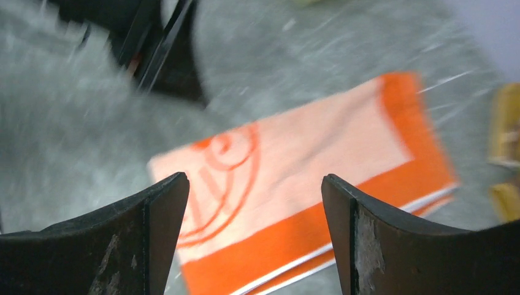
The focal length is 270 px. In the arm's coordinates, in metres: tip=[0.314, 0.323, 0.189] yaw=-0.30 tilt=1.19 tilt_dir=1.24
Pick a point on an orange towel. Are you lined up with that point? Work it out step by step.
Orange towel: pixel (253, 245)
Spot straight below the gripper: (249, 207)
Error right in the image ≈ 0.005 m
Error up in the image ≈ -0.041 m
Image right, in the arm's axes = (cos(yaw), sin(yaw)) = (cos(-0.30), sin(-0.30)) = (0.955, -0.296)
Image up, in the arm's axes = (-sin(yaw), cos(yaw)) = (0.296, 0.955)
Move = error right × image right + error up × image up = 0.005 × (0.955, -0.296) + (-0.041) × (0.296, 0.955) = (-0.007, -0.041) m
Target = tip + move = (0.314, 0.323) + (-0.007, -0.041) = (0.307, 0.282) m
Distance to move = √((-0.007)² + (-0.041)²) = 0.042 m
Lined up (within 0.02 m)? 0.042 ≥ 0.02, so no
